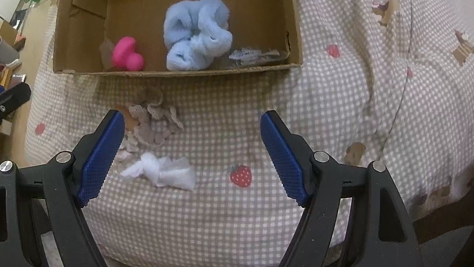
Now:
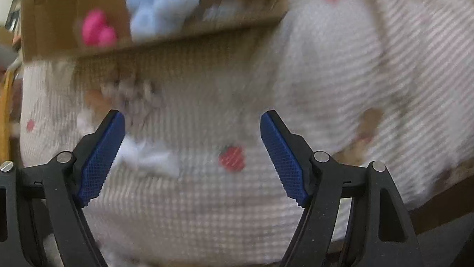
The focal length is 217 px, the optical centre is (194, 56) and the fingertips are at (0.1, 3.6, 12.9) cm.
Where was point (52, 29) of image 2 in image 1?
[82, 44]
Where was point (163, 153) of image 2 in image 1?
[182, 168]
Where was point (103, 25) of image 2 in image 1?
[132, 51]
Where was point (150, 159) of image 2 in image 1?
[169, 172]
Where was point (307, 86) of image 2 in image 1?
[308, 122]
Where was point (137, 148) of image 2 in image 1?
[159, 163]
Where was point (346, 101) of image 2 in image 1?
[338, 135]
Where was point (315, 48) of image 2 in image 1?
[318, 92]
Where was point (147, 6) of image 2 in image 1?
[184, 44]
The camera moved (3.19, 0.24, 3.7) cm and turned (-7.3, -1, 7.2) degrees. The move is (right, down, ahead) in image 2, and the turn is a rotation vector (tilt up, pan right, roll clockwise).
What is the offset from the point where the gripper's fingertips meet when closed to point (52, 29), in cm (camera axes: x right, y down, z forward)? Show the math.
Match in image 1: (82, 44)
Lens distortion: too large to triangulate
Estimated depth ~ 25.0 cm
Right of the camera ~ -19.5 cm
Down from the camera ~ -3.7 cm
Offset = (right, down, depth) - fingertips = (-19.5, -3.7, 25.0) - (0.1, 3.6, 12.9) = (-19.6, -7.3, 12.1) cm
Between the fingers? no
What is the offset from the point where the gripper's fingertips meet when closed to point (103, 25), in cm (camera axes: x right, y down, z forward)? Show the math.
Match in image 1: (132, 51)
Lens distortion: too large to triangulate
Estimated depth ~ 25.4 cm
Right of the camera ~ -11.4 cm
Down from the camera ~ -3.9 cm
Offset = (right, down, depth) - fingertips = (-11.4, -3.9, 25.4) - (0.1, 3.6, 12.9) = (-11.5, -7.5, 12.5) cm
Between the fingers? no
